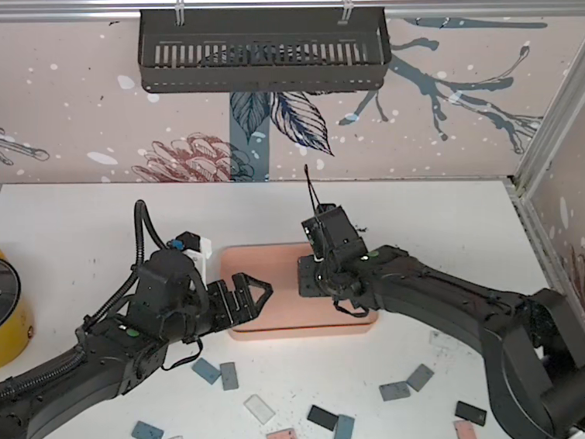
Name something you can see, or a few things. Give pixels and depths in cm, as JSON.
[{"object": "white eraser", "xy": [263, 413], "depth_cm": 90.1}, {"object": "pink eraser", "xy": [285, 438], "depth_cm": 87.0}, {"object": "black eraser", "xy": [318, 416], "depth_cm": 90.1}]
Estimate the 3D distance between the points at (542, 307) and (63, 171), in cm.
99.4
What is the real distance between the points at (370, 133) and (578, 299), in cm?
51.5
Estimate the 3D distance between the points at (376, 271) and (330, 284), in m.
0.12
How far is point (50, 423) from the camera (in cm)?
51.9
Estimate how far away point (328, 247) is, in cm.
77.5
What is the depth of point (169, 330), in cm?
71.5
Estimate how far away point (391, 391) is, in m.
0.92
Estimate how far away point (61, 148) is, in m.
1.21
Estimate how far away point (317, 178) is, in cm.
126.2
